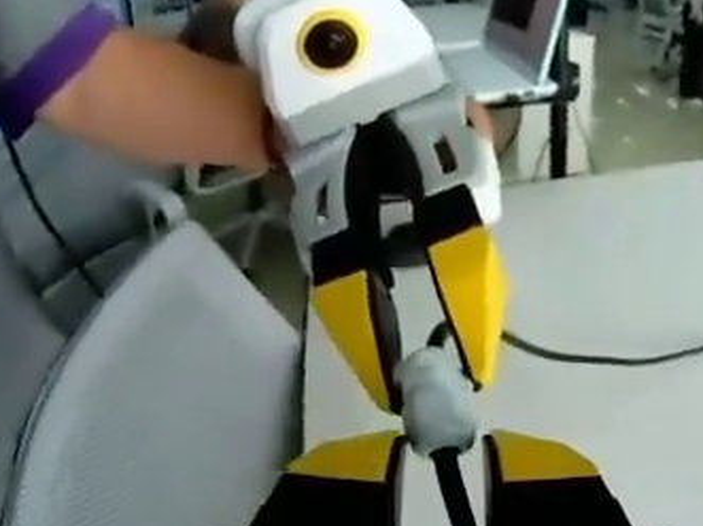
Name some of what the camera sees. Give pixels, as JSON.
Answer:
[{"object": "thin black cable", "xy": [466, 524]}]

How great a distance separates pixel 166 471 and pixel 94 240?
1.176m

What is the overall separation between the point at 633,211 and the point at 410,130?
48.9 centimetres

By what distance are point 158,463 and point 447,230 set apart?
0.254 meters

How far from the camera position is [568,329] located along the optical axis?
0.388 meters

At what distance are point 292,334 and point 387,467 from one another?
1.185 feet

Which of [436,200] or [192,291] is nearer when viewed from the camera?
[436,200]

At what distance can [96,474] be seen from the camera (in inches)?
8.84

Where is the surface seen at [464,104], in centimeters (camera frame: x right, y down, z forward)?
(4.8, -6.8, 18.2)

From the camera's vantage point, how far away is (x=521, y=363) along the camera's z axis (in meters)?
0.369

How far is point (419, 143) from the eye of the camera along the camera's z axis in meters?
0.175

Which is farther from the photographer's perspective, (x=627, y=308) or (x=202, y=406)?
(x=627, y=308)

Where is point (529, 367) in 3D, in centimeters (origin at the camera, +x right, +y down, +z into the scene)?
(15.3, 9.5, 36.5)

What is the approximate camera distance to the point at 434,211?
0.495 ft

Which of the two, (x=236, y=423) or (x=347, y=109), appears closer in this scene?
(x=347, y=109)

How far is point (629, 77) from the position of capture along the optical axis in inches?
131.12

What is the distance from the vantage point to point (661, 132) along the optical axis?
2389mm

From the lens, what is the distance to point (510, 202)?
1.927 ft
